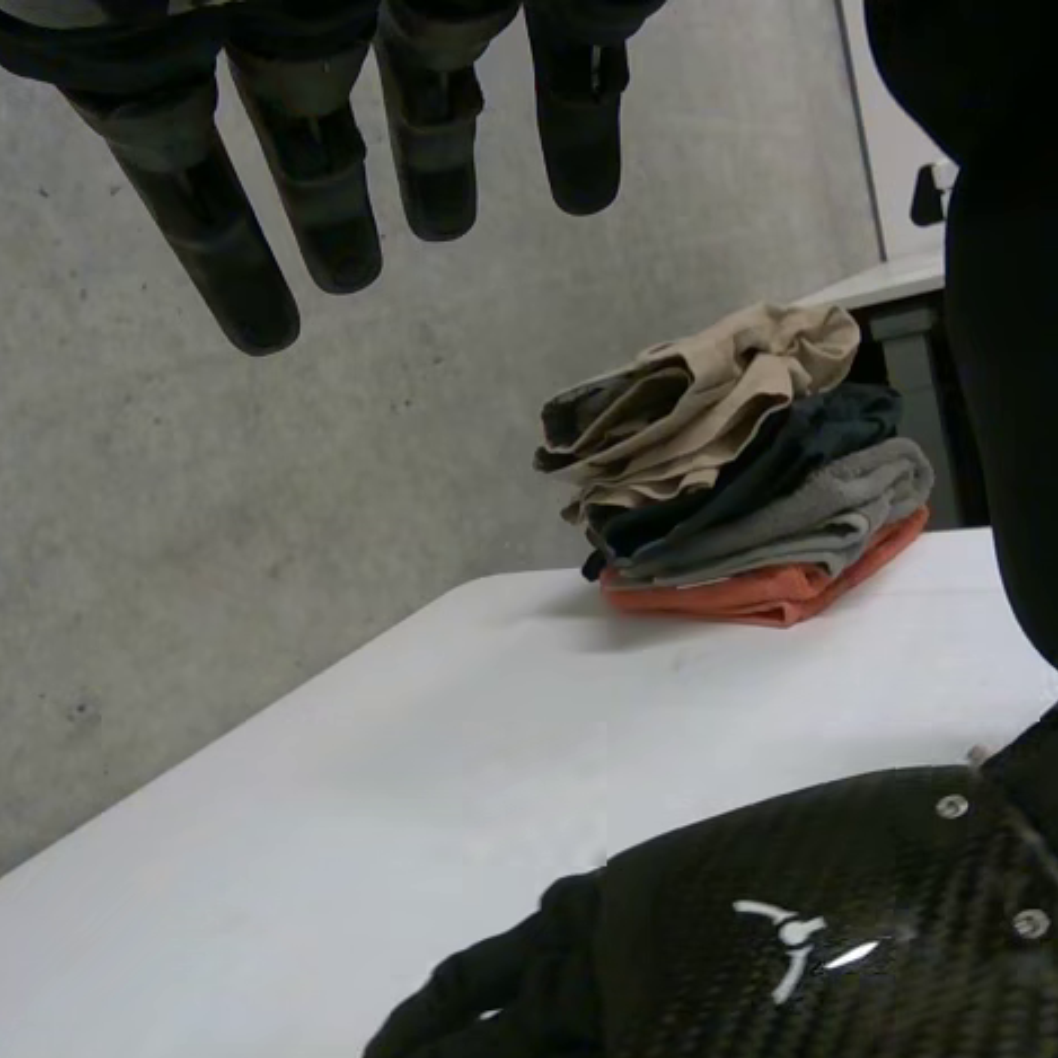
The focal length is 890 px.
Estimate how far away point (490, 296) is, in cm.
109.7
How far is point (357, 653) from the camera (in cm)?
87.2
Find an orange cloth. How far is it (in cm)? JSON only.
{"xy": [783, 596], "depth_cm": 62.4}
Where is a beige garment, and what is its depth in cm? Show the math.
Position in the image: (700, 393)
Endpoints: (540, 466), (857, 335)
Apparent size = sqrt((857 - 540)^2 + (466 - 335)^2) = 343 px
Actual size ≈ 25.3 cm
Distance from the camera = focal length * actual size / apparent size = 890 * 25.3 / 343 = 65.6 cm
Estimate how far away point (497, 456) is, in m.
1.088
